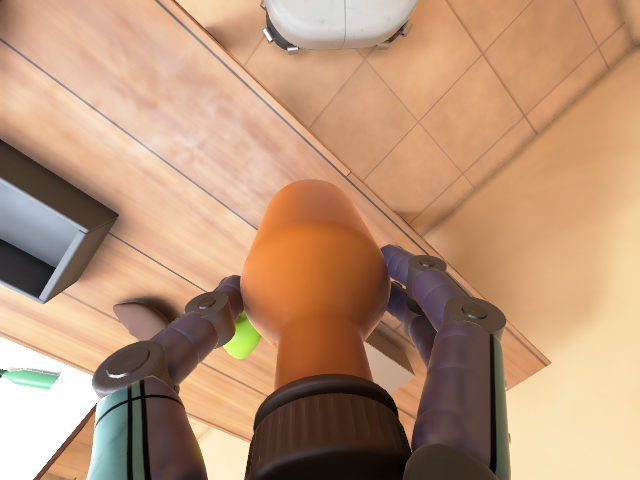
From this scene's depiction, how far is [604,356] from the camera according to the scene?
0.522m

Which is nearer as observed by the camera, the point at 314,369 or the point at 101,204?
the point at 314,369

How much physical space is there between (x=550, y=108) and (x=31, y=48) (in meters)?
1.440

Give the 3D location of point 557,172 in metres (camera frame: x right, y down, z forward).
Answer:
(0.792, -0.225, 0.870)

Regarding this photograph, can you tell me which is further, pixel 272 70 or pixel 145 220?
pixel 272 70

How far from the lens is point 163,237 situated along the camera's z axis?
324mm

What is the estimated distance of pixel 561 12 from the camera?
2.931 feet

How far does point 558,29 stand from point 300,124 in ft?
4.030

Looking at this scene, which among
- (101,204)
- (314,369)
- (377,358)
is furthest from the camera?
(377,358)

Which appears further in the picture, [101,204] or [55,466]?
[55,466]

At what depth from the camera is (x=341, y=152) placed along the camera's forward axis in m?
1.042

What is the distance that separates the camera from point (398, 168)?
1.079 meters

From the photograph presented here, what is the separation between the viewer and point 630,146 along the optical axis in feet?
2.420

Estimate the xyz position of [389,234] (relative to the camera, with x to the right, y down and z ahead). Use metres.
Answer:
(0.090, -0.007, 0.339)

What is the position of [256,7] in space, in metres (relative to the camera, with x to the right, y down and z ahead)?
(-0.206, -0.753, 0.844)

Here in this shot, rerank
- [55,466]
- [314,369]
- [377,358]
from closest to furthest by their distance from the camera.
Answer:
[314,369]
[377,358]
[55,466]

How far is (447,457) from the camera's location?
1.27 inches

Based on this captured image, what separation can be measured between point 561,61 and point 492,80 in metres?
0.252

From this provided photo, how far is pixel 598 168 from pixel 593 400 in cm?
65.7

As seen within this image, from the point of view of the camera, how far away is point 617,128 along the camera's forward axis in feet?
2.629

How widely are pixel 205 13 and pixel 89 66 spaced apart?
83.4 centimetres

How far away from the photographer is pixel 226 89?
0.264 m

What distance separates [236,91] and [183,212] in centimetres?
15.0
